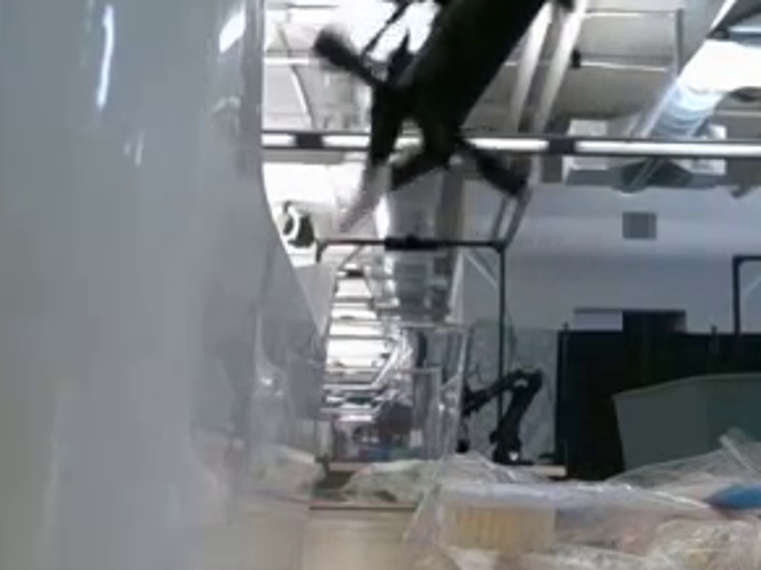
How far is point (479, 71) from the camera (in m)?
0.60
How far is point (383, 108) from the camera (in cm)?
60.1
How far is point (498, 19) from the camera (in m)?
0.59
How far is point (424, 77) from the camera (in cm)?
59.6
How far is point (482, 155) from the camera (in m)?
0.64
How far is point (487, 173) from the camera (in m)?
0.61
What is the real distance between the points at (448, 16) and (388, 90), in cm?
6.6
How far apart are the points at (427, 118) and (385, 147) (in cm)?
3.7
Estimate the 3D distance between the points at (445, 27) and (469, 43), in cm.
1.9
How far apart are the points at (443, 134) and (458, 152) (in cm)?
1.8
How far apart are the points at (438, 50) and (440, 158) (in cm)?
7.4
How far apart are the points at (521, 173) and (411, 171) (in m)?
0.08
